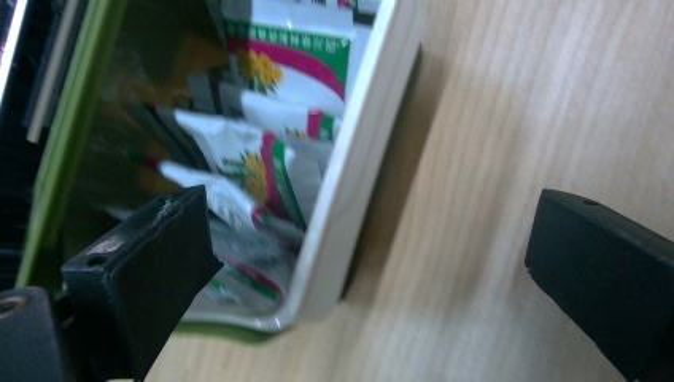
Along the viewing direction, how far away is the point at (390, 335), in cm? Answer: 15.9
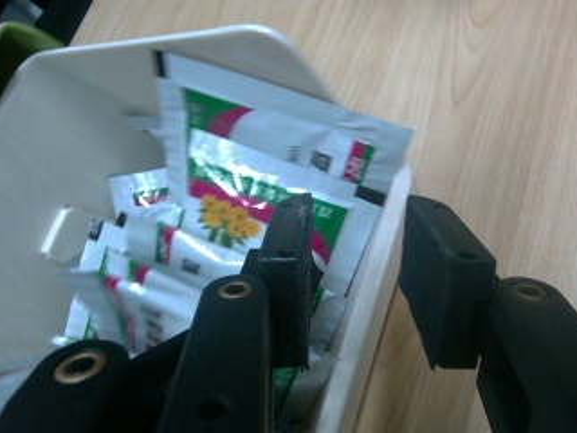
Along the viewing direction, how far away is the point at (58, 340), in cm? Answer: 19.6
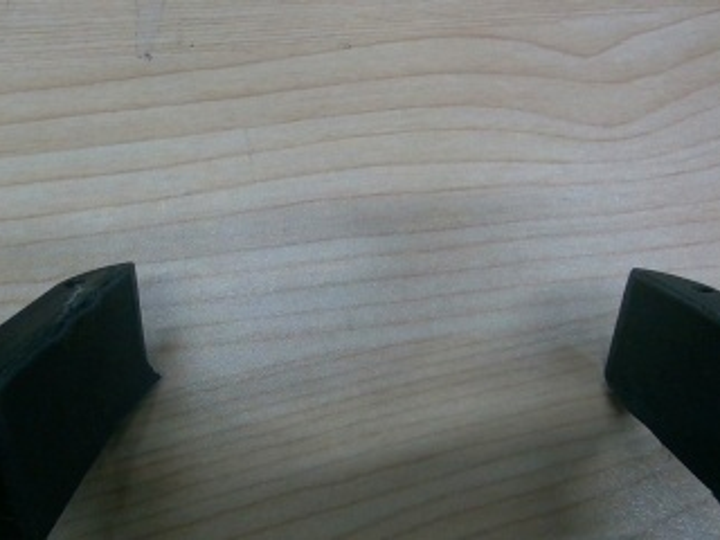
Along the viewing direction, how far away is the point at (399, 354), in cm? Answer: 10.0
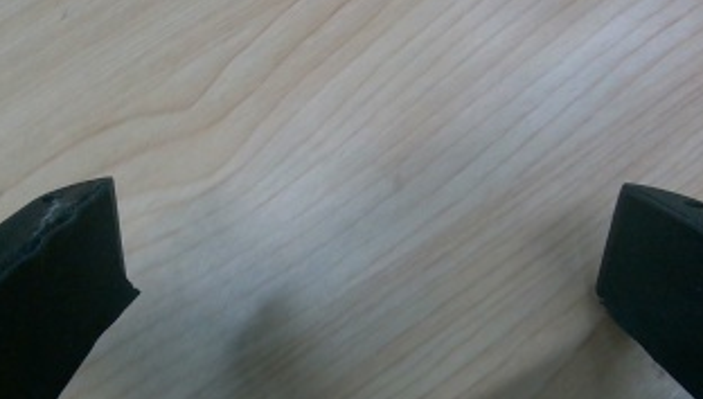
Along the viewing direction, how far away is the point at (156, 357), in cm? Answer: 11.6
